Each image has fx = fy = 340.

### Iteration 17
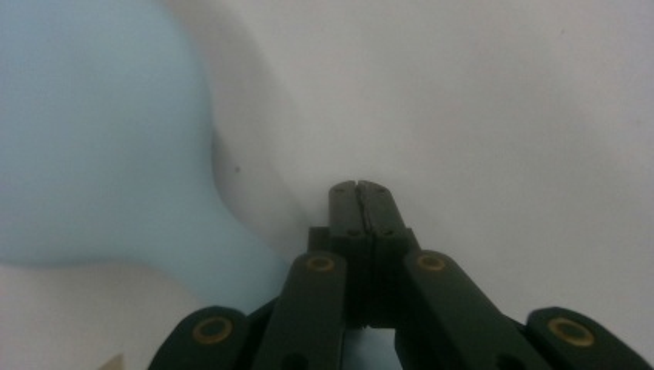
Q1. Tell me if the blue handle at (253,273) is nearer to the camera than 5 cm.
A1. No

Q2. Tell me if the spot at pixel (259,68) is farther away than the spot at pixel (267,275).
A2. Yes


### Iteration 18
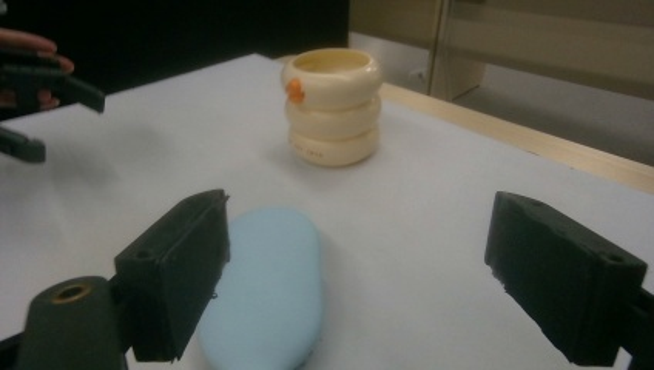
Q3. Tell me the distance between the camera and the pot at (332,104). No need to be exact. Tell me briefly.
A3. I'd say 31 cm.

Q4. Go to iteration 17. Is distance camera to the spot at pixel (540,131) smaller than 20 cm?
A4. Yes

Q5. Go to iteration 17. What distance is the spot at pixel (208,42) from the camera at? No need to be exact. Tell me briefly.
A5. About 11 cm.


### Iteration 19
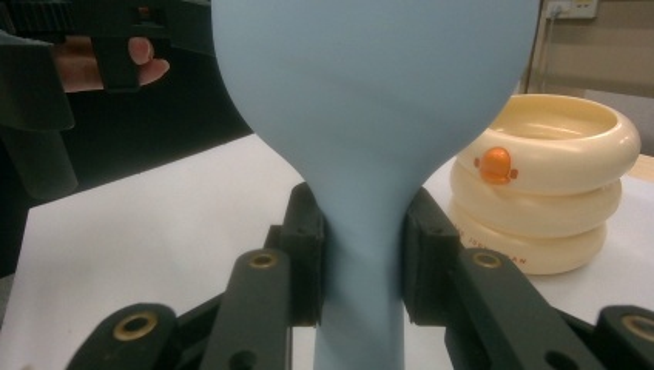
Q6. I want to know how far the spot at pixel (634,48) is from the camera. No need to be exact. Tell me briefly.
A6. 119 cm or so.

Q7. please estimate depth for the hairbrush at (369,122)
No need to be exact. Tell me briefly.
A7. 7 cm or so.

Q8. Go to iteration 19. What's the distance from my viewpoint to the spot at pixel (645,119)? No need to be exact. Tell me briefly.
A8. Roughly 126 cm from the viewpoint.

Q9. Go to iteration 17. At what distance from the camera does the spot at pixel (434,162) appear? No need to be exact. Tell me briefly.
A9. Roughly 12 cm from the viewpoint.


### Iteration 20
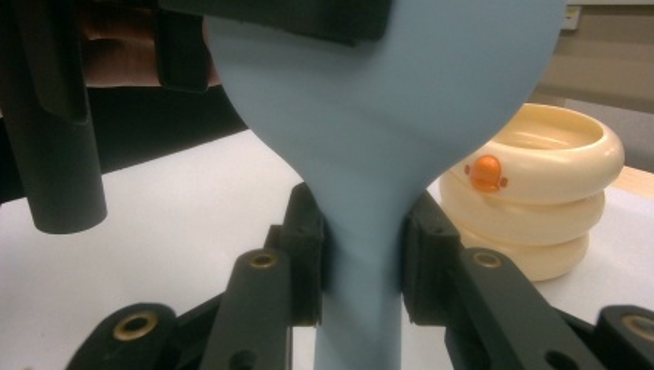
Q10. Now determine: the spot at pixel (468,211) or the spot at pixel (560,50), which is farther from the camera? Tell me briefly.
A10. The spot at pixel (560,50) is further away.

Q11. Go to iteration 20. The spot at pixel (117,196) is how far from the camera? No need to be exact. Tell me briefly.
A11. 37 cm.


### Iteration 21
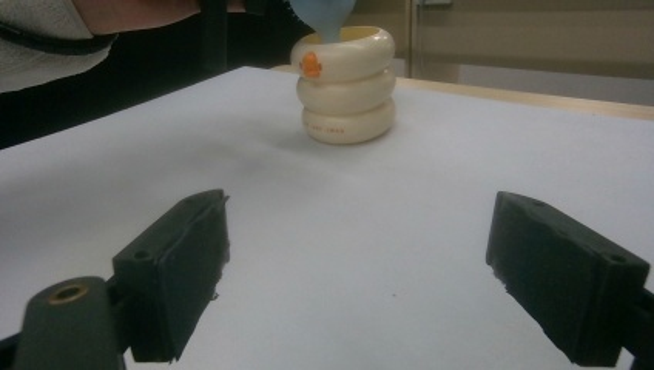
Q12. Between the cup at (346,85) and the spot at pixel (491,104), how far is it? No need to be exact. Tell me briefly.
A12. 19 cm

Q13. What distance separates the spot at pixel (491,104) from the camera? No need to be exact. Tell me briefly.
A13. 38 cm, roughly.

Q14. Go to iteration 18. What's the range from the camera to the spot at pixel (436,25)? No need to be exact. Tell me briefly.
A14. 160 cm.

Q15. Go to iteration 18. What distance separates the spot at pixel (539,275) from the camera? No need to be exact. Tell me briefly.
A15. Around 8 cm.

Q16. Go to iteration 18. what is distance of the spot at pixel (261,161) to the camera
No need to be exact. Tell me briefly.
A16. I'd estimate 37 cm.

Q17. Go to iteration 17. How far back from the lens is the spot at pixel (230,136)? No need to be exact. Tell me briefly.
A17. I'd estimate 11 cm.

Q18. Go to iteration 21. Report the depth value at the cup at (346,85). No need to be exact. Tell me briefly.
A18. The camera is 31 cm from the cup at (346,85).

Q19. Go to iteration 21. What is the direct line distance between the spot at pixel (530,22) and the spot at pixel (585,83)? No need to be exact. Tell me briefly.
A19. approx 34 cm

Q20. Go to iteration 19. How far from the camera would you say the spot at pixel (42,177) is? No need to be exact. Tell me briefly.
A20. About 18 cm.

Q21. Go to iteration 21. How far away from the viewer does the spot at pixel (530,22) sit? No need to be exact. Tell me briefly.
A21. About 136 cm from the camera.

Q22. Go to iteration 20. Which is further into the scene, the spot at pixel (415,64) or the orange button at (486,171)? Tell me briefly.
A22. The orange button at (486,171) is further away.

